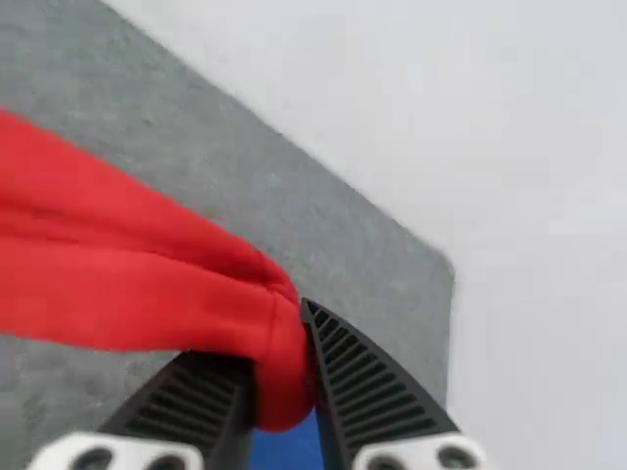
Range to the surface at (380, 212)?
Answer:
61.3 centimeters
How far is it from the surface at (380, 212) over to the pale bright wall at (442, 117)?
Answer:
18.1 centimeters
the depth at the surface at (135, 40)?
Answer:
44.2 centimeters
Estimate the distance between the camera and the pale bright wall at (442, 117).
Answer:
46.4 centimeters
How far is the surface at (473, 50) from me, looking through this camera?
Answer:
40.0 centimeters
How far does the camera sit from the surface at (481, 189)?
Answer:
52.6 centimeters
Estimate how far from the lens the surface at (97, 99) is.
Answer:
39.8 centimeters
